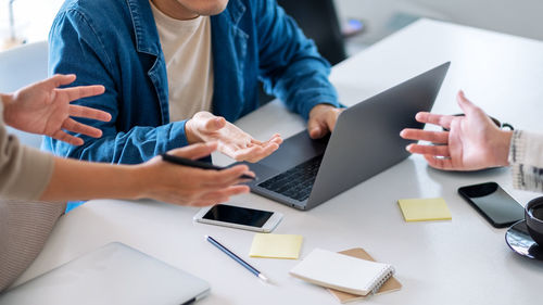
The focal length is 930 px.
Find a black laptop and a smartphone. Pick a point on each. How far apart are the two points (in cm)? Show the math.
Black laptop: at (348, 147), depth ≈ 146.1 cm
Smartphone: at (239, 217), depth ≈ 146.2 cm
Gap in the image plane ≈ 20.3 cm
Depth gap = 146.2 − 146.1 = 0.1 cm
Distance = √(gap in the image plane² + depth gap²) = √(20.3² + 0.1²) = 20.3 cm
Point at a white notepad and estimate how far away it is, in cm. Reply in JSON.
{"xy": [342, 271], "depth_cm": 132.1}
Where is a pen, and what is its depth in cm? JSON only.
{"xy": [196, 164], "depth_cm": 120.0}
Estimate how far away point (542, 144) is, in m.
1.326
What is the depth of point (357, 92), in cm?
191.3
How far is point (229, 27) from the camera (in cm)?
184.0
